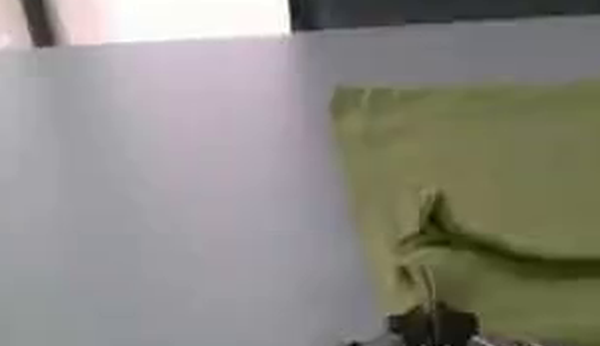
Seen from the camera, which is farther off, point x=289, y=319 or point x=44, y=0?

Point x=44, y=0

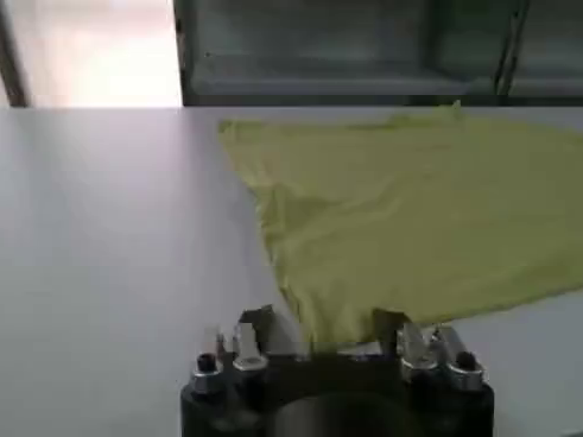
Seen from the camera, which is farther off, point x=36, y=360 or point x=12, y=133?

Point x=12, y=133

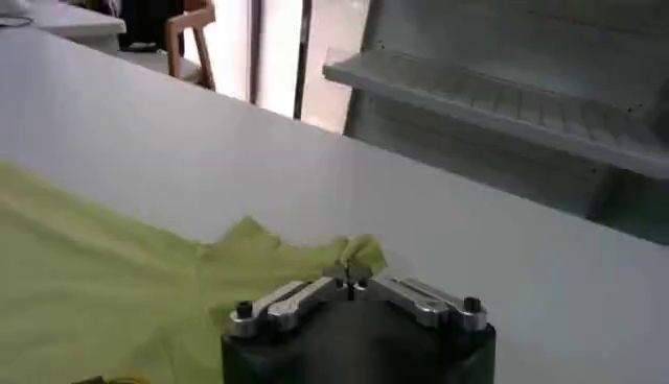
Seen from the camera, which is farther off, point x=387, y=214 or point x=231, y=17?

Point x=231, y=17

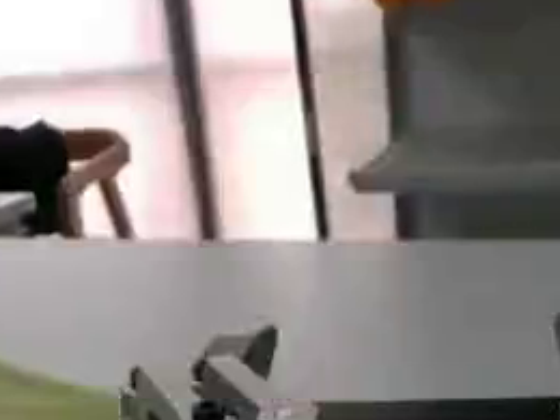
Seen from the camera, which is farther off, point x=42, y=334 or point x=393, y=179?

Point x=393, y=179

